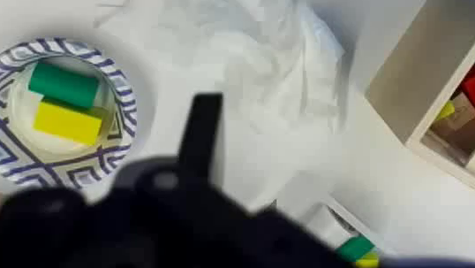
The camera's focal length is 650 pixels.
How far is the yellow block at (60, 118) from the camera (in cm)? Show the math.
Real span ≈ 6.1 cm
Edge pixels: (36, 112), (99, 128)
Span in pixels = √((99 − 36)² + (128 − 112)²) = 65 px
Depth = focal length × real span / span in pixels = 650 × 6.1 / 65 = 61.0 cm
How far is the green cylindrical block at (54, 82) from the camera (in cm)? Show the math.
Real span ≈ 6.2 cm
Edge pixels: (31, 75), (96, 95)
Span in pixels = √((96 − 31)² + (95 − 75)²) = 68 px
Depth = focal length × real span / span in pixels = 650 × 6.2 / 68 = 59.3 cm
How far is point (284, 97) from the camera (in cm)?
63.6
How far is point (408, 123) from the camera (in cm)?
54.0
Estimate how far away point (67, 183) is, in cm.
62.9
